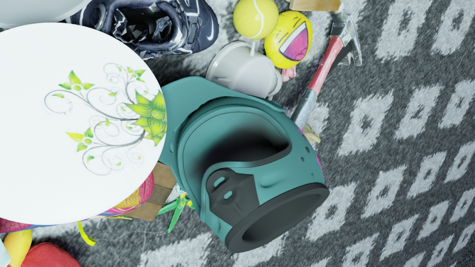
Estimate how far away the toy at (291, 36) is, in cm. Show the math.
Edges: (288, 10), (288, 69)
True span ≈ 9.5 cm
Span in the image = 69 - 10 = 59 px
Focal length ≈ 460 px
Depth = focal length · true span / span in the image = 460 · 9.5 / 59 = 74.1 cm
